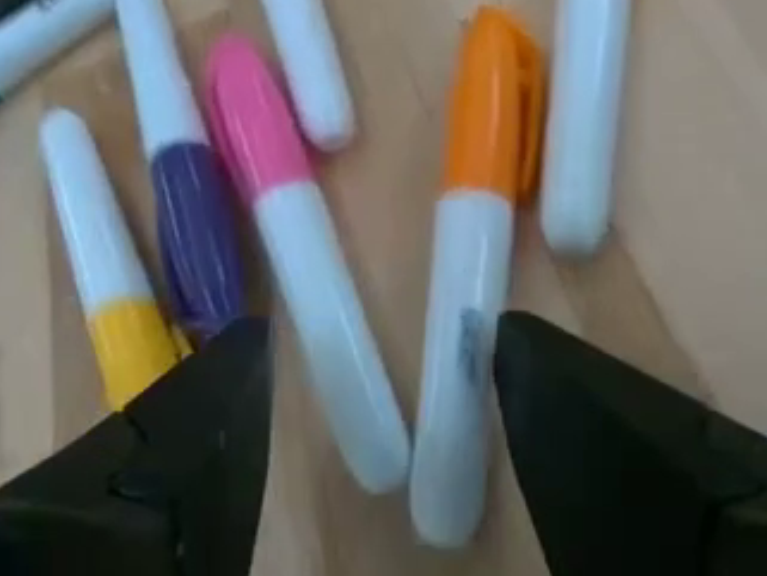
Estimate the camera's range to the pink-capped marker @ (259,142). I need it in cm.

about 13.7 cm

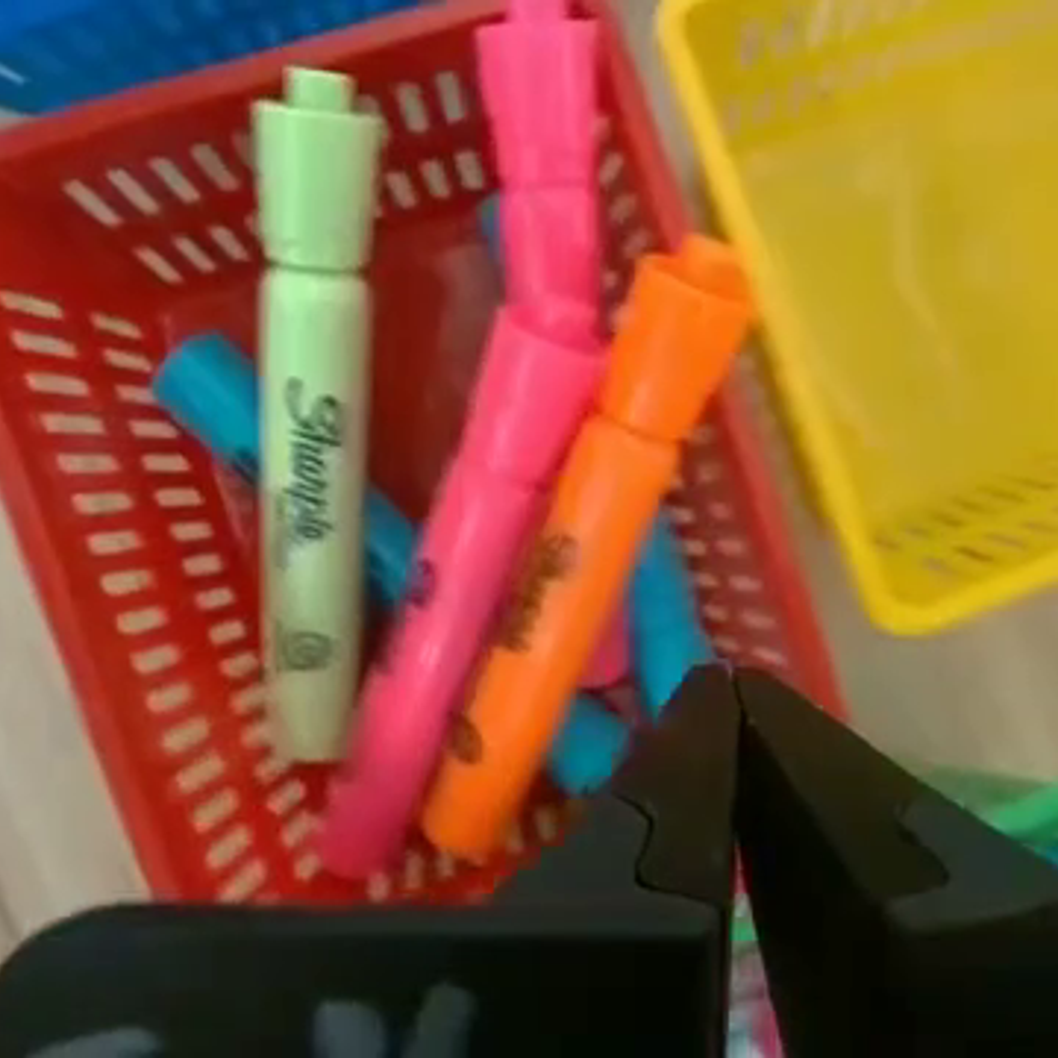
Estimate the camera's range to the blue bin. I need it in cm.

about 14.9 cm

